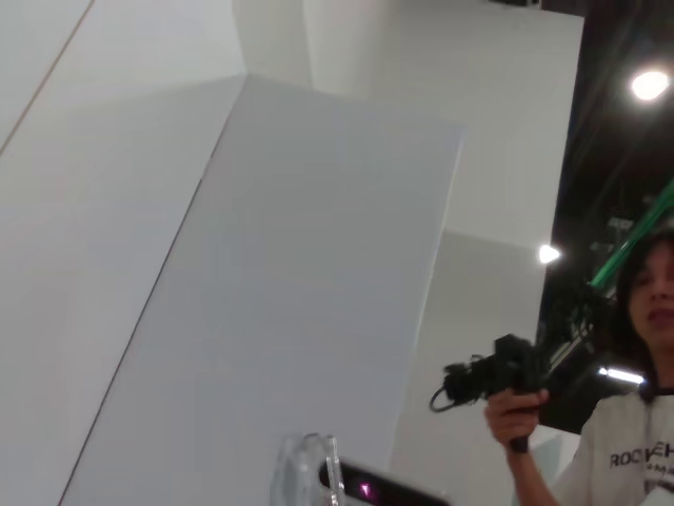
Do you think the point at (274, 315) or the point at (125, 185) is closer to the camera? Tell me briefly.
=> Pretty sure it's the point at (125, 185).
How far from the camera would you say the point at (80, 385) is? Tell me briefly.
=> I'd estimate 30.9 in.
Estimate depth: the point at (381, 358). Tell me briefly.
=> 35.6 in or so.
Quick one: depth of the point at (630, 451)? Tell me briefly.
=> Maybe 39.1 in.
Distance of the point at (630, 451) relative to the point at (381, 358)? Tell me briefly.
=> About 16.8 in.
